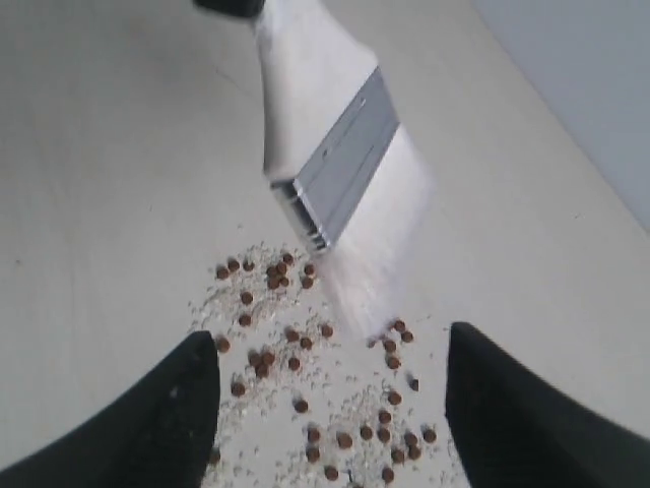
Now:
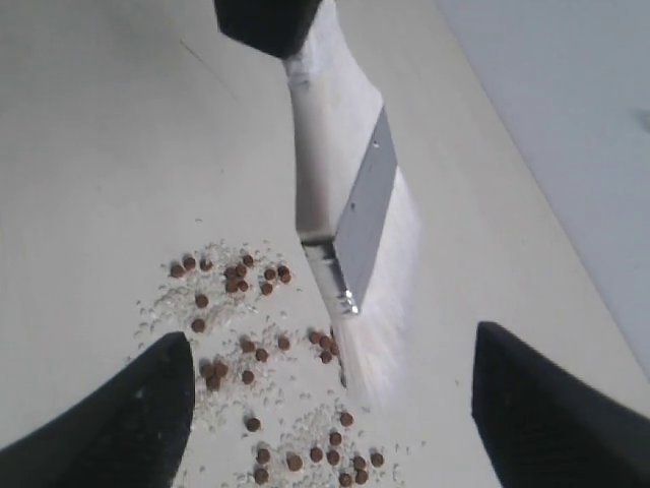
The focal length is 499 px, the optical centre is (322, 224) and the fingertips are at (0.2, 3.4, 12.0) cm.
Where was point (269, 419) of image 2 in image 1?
[317, 401]
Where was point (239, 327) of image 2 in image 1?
[283, 319]
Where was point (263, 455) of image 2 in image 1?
[313, 435]
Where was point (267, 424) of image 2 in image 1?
[315, 406]
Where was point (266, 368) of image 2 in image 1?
[311, 355]
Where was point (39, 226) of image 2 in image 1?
[101, 243]
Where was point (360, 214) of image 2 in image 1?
[335, 161]
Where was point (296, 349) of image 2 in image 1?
[339, 335]
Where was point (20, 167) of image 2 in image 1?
[83, 193]
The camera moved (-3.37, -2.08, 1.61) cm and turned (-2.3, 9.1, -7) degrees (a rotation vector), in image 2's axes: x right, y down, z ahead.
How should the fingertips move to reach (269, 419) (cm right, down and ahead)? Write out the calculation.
Same point in image 1: (317, 401)
Lens distortion: small
Corrected for the turn = (317, 401) rotated by (2.3, -9.1, 7) degrees = (217, 375)
Disparity in x = 217 − 269 = -52 px
Pixels from centre = 217 − 322 = -105 px
Depth = (focal length × move right − pixels from centre × move ahead) ÷ disparity = (499 × (-3.37) − (-105) × 1.61) ÷ (-52) = (-1681.63 − (-169.05)) ÷ (-52) = -1512.58 ÷ (-52) = 29.1 cm
Right of the camera = (x − centre x) × depth ÷ focal length = (269 − 322) × 29.1 ÷ 499 = -3.1 cm
Down from the camera = (y − centre y) × depth ÷ focal length = (419 − 224) × 29.1 ÷ 499 = 11.4 cm
Offset = (right, down, depth) − fingertips = (-3.1, 11.4, 29.1) − (0.2, 3.4, 12.0) = (-3.3, 8.0, 17.1) cm
Between the fingers? no
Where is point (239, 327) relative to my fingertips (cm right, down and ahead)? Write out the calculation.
Same point in image 1: (283, 319)
Lens distortion: small
Corrected for the turn = (283, 319) rotated by (2.3, -9.1, 7) degrees = (192, 290)
Disparity in x = 192 − 239 = -47 px
Pixels from centre = 192 − 322 = -130 px
Depth = (focal length × move right − pixels from centre × move ahead) ÷ disparity = (499 × (-3.37) − (-130) × 1.61) ÷ (-47) = (-1681.63 − (-209.3)) ÷ (-47) = -1472.33 ÷ (-47) = 31.3 cm
Right of the camera = (x − centre x) × depth ÷ focal length = (239 − 322) × 31.3 ÷ 499 = -5.2 cm
Down from the camera = (y − centre y) × depth ÷ focal length = (327 − 224) × 31.3 ÷ 499 = 6.5 cm
Offset = (right, down, depth) − fingertips = (-5.2, 6.5, 31.3) − (0.2, 3.4, 12.0) = (-5.4, 3.1, 19.3) cm
Between the fingers? no
